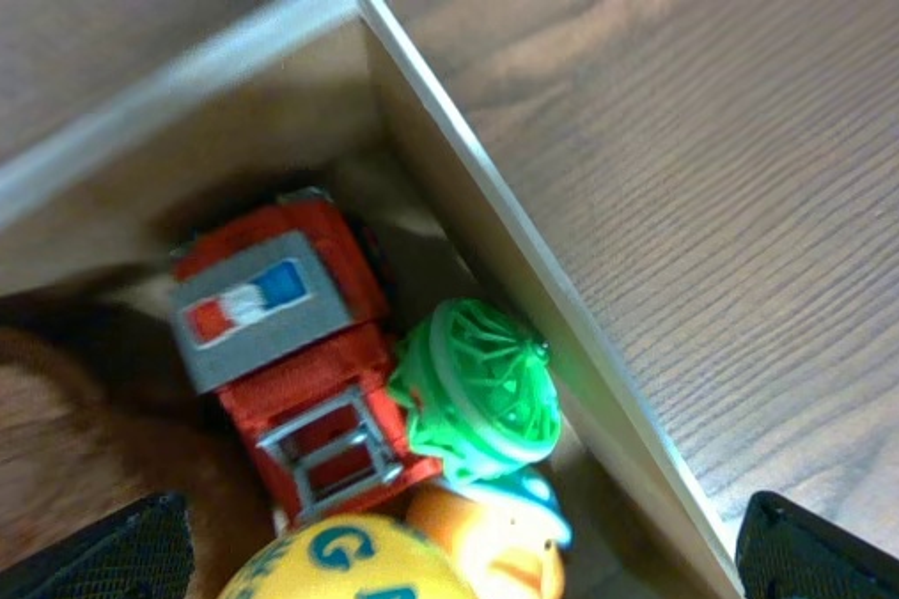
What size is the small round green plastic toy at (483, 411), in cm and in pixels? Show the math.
True span ≈ 4.6 cm
Edge pixels: (445, 304), (505, 472)
Apparent span = √((505 − 445)² + (472 − 304)²) = 178 px
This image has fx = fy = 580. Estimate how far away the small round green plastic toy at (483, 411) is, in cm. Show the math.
Distance from the camera = focal length × true span / apparent span = 580 × 4.6 / 178 = 15.0 cm
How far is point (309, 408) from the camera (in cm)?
14.4
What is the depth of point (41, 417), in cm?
12.1
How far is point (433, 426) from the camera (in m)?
0.144
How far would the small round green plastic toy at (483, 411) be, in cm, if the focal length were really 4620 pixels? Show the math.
Distance from the camera = focal length × true span / apparent span = 4620 × 4.6 / 178 = 119.4 cm
